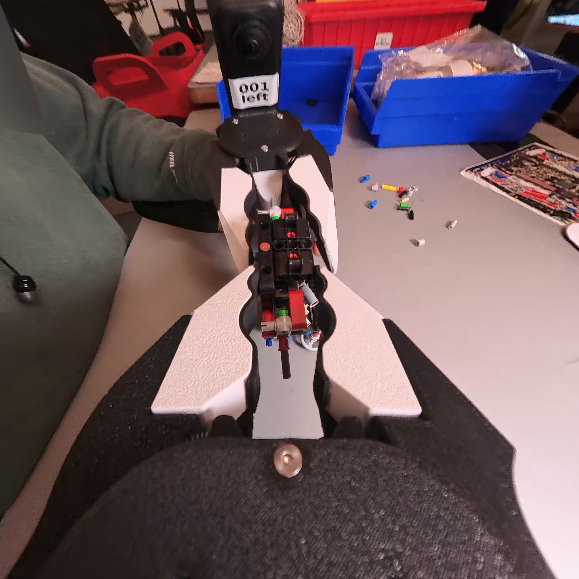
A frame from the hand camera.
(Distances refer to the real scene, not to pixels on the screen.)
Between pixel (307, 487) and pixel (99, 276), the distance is 287 mm.
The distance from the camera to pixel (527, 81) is 366 mm.
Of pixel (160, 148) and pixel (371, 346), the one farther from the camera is pixel (160, 148).
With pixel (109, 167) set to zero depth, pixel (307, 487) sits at -279 mm.
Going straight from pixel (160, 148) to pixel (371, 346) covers 352 mm.
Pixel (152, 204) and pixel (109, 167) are 67 mm apart.
